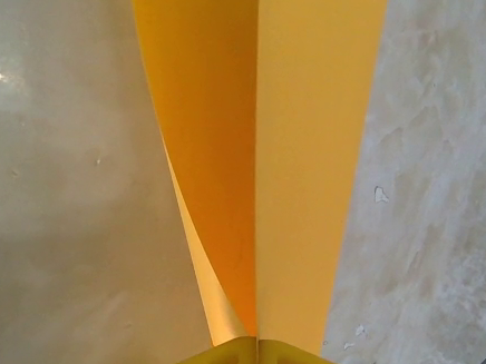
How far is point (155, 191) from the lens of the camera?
10.7 centimetres

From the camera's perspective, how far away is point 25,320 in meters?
0.092

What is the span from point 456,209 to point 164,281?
0.225 meters

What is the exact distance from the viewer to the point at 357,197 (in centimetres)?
17.9

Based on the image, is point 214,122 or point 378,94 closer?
point 214,122

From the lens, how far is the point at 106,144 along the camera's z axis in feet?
0.311

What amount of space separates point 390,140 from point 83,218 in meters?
0.136

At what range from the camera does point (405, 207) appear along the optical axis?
0.216 m

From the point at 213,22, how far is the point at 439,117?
0.155m

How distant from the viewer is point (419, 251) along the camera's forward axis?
248 millimetres

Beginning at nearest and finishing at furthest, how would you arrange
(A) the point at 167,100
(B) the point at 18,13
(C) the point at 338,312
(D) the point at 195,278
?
(B) the point at 18,13 < (A) the point at 167,100 < (D) the point at 195,278 < (C) the point at 338,312

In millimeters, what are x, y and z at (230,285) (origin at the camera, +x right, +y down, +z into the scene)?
(-4, 32, 132)

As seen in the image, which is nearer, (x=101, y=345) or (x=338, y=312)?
(x=101, y=345)

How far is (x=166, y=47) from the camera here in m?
0.098

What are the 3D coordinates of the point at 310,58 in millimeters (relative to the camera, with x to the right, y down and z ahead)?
(20, -37, 132)

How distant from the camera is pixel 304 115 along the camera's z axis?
0.137 meters

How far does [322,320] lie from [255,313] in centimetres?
5.1

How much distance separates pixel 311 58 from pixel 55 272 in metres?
0.091

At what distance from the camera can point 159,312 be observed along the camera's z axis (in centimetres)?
11.8

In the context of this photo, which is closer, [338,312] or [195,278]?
[195,278]

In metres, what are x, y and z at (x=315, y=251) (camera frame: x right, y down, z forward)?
(0.028, 0.026, 0.165)

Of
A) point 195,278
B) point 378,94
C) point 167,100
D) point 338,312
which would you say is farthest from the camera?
point 338,312

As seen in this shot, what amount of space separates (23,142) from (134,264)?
4.0cm
